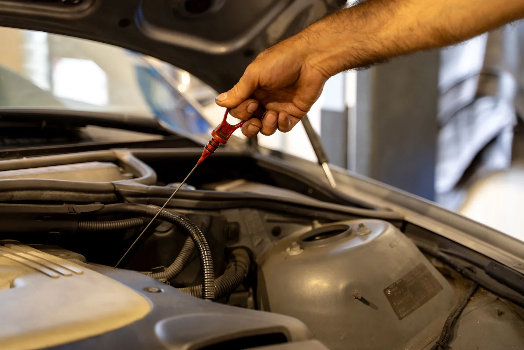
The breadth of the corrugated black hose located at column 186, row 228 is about 1.6 centimeters.
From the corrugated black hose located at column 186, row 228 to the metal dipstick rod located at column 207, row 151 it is 11.2 centimeters.
